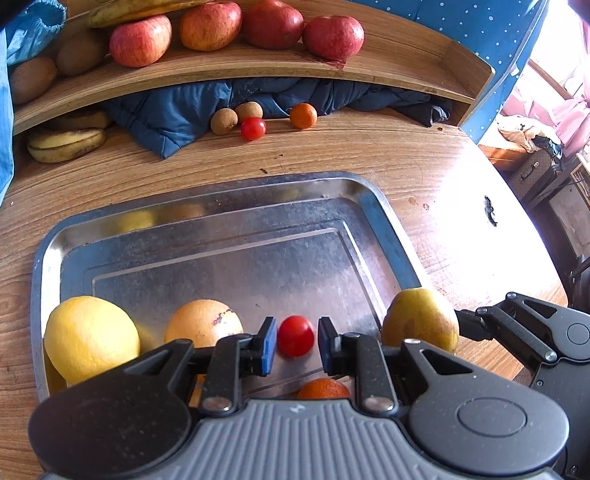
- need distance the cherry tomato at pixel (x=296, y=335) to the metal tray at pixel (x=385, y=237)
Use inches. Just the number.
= 4.7
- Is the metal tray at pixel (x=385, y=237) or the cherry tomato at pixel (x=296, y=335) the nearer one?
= cherry tomato
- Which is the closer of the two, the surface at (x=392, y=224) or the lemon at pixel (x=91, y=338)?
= lemon at pixel (x=91, y=338)
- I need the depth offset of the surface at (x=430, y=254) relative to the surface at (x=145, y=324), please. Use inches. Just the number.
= 3.2
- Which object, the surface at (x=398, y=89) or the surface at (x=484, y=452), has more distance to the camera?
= surface at (x=398, y=89)
